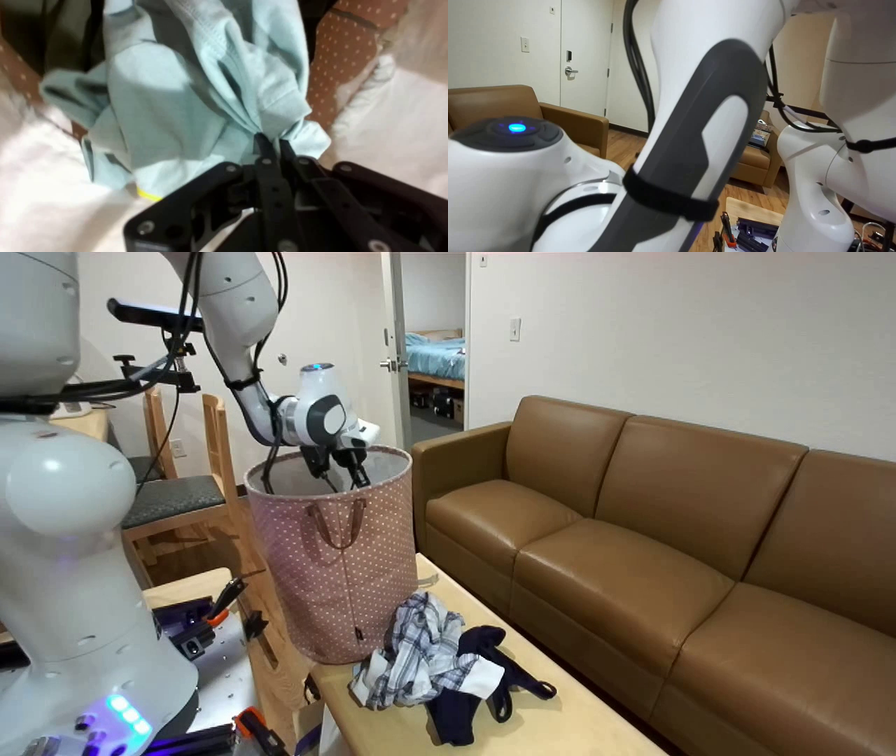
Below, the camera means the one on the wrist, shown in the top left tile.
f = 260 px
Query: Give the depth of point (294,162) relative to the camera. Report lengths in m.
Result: 0.129 m from the camera.
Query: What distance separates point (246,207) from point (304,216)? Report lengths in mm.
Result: About 39 mm apart.
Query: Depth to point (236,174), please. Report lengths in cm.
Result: I'd say 11.8 cm.
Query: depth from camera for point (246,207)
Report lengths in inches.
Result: That's 4.9 in.
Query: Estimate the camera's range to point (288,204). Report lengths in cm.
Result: Roughly 9.0 cm from the viewpoint.
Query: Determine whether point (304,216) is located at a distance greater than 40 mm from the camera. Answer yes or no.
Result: Yes
